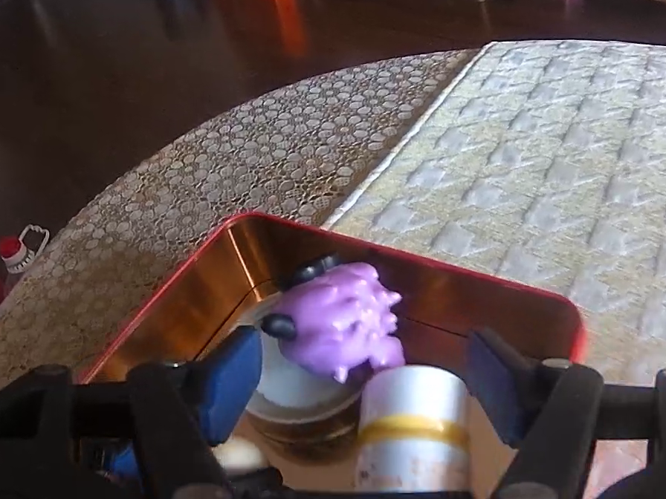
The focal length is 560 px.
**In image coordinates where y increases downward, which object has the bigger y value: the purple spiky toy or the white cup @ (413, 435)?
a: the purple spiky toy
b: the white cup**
b: the white cup

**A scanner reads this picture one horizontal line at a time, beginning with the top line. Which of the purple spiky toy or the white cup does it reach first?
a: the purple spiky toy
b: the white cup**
a: the purple spiky toy

